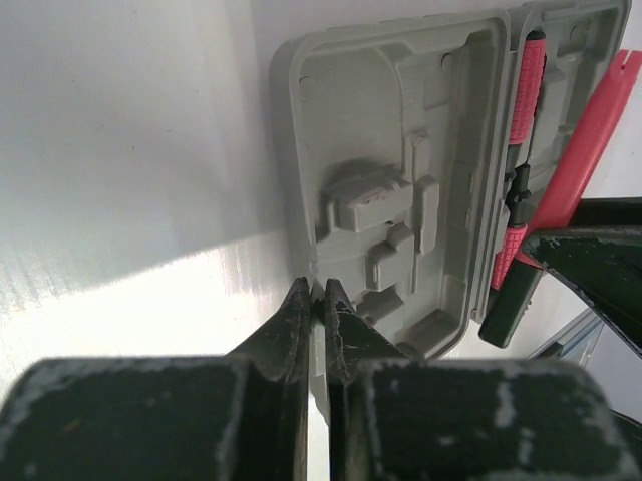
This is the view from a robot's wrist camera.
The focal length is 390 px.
How far is the fingertip position from the thick red-handled screwdriver located at (534, 57), in cm? Tell me briefly.
Answer:
Approximately 15.7 centimetres.
The tool case located at (393, 110): still ahead of the fingertips after they advance 4.6 centimetres in the direction they face?
Answer:
Yes
The tool case located at (393, 110), left of the hand or right of it? Tell me briefly.
Answer:
Right.
